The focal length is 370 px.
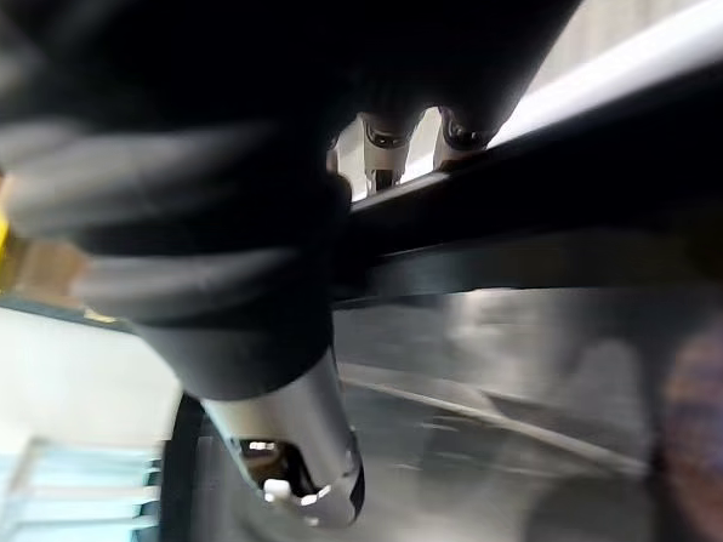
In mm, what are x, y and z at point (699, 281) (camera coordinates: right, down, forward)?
(107, 4, 117)

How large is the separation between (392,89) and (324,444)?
0.073 metres

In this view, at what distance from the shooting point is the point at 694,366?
138 mm

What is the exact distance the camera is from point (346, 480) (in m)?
0.086

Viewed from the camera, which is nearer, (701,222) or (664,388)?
(701,222)

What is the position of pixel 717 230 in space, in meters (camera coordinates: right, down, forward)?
(0.102, -0.011, 0.107)

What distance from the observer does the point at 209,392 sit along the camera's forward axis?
0.067m

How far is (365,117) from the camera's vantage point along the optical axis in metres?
0.098

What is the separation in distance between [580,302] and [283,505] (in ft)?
0.417

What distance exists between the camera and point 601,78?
3.77 inches

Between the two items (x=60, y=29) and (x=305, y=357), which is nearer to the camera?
(x=60, y=29)

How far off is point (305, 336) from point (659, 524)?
0.158 meters

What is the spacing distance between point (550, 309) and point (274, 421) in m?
0.124

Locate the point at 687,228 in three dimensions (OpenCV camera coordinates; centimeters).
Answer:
(9.6, -1.2, 11.0)

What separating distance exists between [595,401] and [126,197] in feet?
0.582

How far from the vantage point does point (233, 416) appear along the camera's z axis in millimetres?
71

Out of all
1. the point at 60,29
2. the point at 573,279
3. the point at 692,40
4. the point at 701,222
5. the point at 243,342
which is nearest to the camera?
the point at 60,29

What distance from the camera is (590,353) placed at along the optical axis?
15.0cm

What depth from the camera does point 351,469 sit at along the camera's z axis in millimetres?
87

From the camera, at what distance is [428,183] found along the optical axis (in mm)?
122

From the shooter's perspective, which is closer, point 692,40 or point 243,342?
point 243,342

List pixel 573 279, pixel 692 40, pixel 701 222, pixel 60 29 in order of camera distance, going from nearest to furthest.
pixel 60 29
pixel 692 40
pixel 701 222
pixel 573 279

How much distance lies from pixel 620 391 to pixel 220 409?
0.157 meters
